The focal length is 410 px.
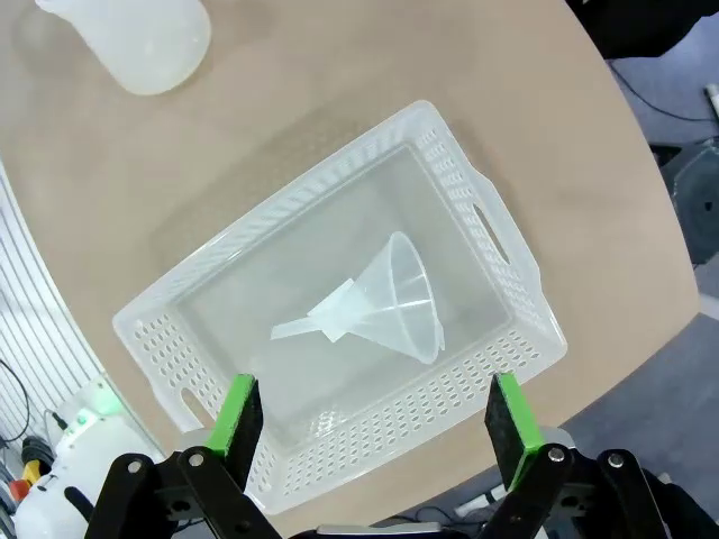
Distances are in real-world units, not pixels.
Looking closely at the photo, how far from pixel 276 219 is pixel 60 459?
1.498ft

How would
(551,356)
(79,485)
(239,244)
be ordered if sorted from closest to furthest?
(551,356), (239,244), (79,485)

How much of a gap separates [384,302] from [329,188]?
10.8 centimetres

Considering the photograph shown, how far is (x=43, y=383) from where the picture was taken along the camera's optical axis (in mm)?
522

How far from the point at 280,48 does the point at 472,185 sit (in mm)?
205

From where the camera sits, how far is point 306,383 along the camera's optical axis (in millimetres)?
365

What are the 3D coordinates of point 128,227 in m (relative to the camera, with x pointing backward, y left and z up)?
(-0.340, 0.220, 0.047)

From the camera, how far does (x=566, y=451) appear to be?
9.1 centimetres

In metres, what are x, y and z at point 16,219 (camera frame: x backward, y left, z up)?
(-0.478, 0.552, 0.091)

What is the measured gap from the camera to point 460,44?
12.27 inches

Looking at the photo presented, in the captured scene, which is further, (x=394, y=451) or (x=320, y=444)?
(x=320, y=444)

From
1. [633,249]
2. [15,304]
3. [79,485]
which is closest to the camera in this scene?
[633,249]

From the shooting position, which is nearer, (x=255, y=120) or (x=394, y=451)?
(x=394, y=451)

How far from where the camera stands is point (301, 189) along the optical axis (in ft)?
0.893

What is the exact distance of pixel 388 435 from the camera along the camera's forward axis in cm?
31.9

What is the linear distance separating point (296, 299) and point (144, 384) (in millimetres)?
189

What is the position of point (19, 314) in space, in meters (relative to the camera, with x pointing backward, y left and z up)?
(-0.503, 0.568, -0.063)

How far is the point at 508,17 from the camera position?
30.6cm

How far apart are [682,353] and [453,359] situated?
1.342 m

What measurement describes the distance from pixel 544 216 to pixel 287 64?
26.3 cm

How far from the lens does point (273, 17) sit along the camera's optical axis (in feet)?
1.005

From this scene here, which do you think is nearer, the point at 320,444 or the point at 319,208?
the point at 319,208

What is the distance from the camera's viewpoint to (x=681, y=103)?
108.5 cm
